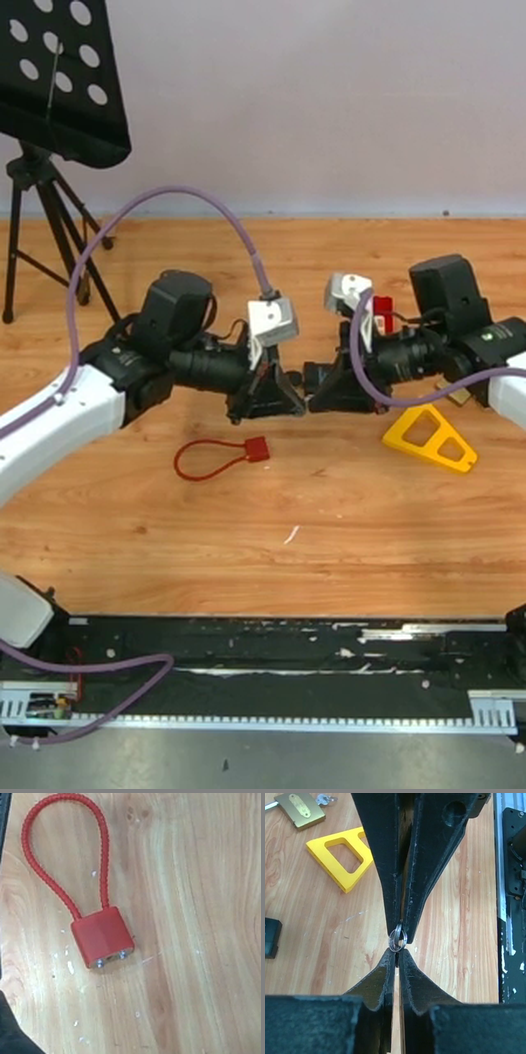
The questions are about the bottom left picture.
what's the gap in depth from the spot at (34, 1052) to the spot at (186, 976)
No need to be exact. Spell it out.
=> two hundred fifty-three millimetres
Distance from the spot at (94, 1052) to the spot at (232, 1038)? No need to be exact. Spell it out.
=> eighty-five millimetres
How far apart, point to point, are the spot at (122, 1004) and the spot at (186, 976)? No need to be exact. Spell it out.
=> forty-five millimetres
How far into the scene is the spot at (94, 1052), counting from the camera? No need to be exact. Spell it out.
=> three hundred thirty millimetres
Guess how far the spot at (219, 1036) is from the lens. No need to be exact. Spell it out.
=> three hundred thirty-four millimetres
